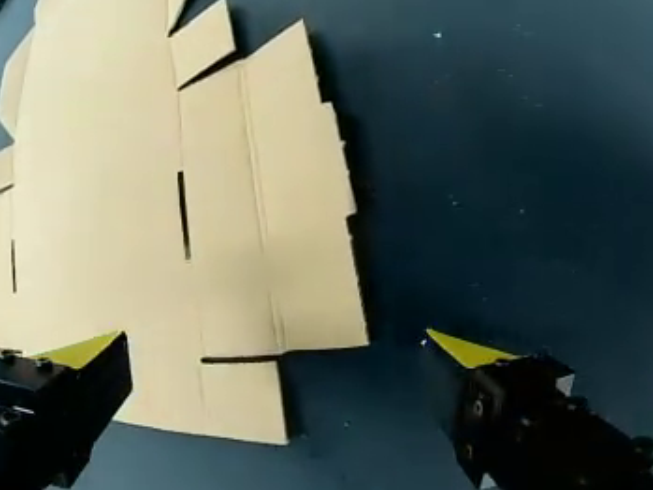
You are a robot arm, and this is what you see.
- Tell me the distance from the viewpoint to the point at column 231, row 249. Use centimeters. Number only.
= 17.4
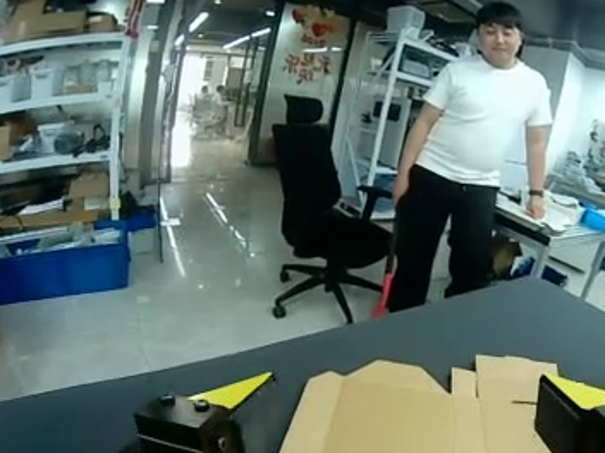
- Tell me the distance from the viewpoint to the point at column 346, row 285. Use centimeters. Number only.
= 216.2
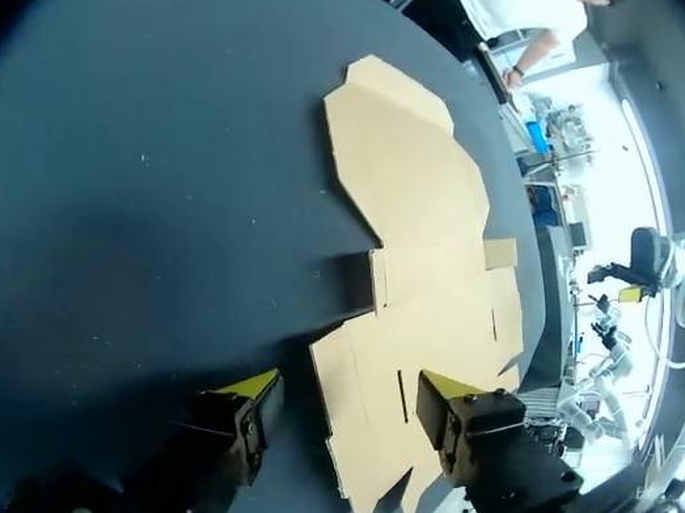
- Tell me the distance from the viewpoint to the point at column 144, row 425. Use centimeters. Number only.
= 7.8
